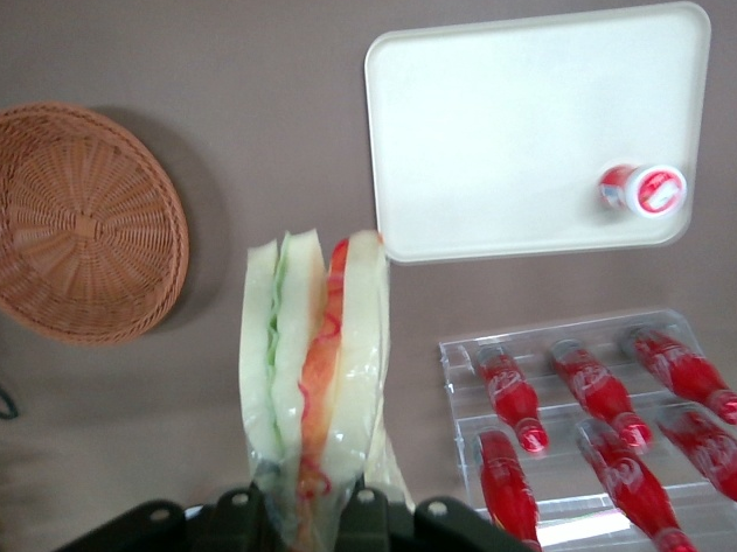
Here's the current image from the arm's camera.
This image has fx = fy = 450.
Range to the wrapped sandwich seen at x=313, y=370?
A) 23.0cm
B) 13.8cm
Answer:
B
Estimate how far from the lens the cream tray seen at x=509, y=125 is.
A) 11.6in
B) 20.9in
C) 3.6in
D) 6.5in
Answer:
B
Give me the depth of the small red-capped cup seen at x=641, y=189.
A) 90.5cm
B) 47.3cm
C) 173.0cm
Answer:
B
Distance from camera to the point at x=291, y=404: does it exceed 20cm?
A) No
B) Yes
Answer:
A
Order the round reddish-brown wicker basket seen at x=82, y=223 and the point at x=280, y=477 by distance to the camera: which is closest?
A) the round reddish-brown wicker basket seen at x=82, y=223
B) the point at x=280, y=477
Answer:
B
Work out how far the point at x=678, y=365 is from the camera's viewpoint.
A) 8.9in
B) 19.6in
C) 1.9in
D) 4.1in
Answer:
B
